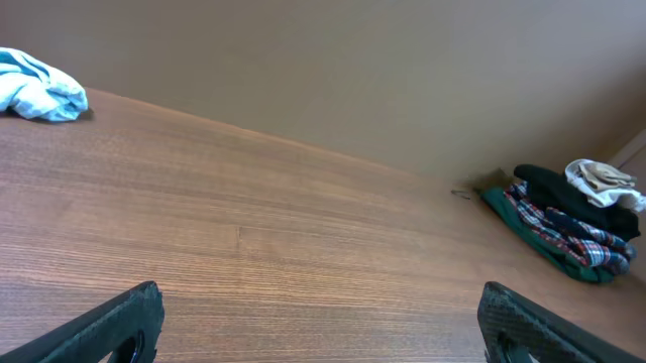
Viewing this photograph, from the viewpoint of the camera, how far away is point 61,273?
25.1 centimetres

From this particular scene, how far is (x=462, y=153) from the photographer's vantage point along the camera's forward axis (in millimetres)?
766

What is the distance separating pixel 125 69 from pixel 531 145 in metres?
0.872

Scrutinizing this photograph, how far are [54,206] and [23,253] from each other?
0.195 ft

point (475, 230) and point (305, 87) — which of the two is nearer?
point (305, 87)

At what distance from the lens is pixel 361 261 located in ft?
1.354

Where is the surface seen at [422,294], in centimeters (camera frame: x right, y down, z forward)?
(12.2, 13.9, 40.4)

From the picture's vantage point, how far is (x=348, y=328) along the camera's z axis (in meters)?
0.317

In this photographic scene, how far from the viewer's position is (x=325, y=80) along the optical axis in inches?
23.21

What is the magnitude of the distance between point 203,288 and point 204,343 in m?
0.051

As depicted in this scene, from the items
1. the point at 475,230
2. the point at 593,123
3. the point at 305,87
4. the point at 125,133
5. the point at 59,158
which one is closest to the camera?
the point at 59,158

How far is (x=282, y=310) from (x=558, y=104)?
2.531 ft

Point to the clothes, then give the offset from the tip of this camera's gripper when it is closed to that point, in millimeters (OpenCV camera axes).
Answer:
(41, 90), offset (-335, -144, 291)

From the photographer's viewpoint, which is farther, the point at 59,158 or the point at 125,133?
the point at 125,133

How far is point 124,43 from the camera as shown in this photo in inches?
19.20

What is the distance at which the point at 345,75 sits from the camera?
592mm

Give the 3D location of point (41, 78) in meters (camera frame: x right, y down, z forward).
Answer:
(-0.338, -0.125, 0.388)

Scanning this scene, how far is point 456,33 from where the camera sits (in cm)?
58.6
